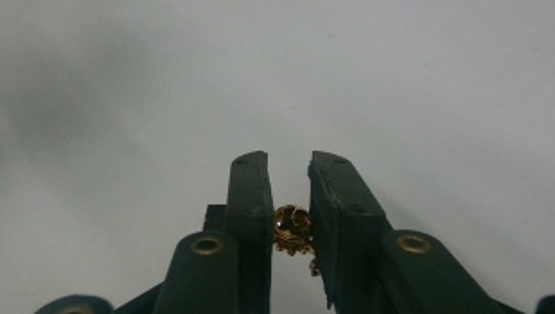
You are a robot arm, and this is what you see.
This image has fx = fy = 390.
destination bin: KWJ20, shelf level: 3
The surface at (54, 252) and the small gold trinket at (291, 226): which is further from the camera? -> the surface at (54, 252)
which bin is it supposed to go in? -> bin KWJ20
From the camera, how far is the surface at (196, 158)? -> approx. 16.7 centimeters
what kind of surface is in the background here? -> a plain, pale grey-white surface
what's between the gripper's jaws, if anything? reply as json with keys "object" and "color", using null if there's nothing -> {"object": "small shiny ornate item", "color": "gold"}
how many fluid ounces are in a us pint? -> there are 16 us fluid ounces in a us pint.
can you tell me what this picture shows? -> a dark two-jawed gripper with a small, shiny gold item between its jaws, against a plain pale background.
